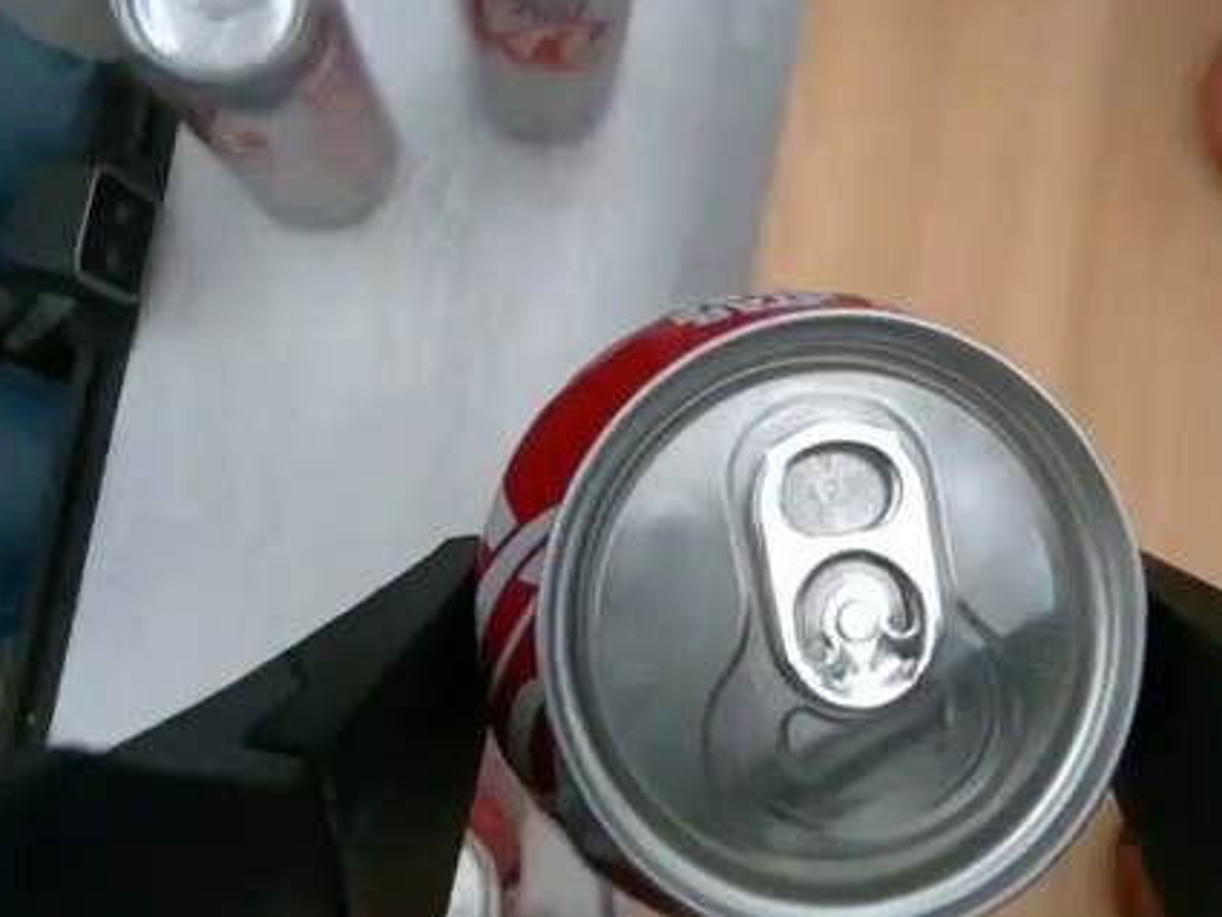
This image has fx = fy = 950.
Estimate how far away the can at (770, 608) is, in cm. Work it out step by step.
Actual size ≈ 6.2 cm
Opposite edges: (492, 509), (1125, 735)
Apparent size = √((1125 − 492)² + (735 − 509)²) = 672 px
Depth = focal length × actual size ÷ apparent size = 950 × 6.2 ÷ 672 = 8.8 cm
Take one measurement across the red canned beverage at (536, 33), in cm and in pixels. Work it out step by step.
Actual size ≈ 5.4 cm
Opposite edges: (470, 33), (625, 33)
Apparent size = 625 − 470 = 155 px
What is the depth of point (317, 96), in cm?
29.6
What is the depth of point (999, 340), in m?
0.28
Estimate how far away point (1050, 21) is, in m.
0.30
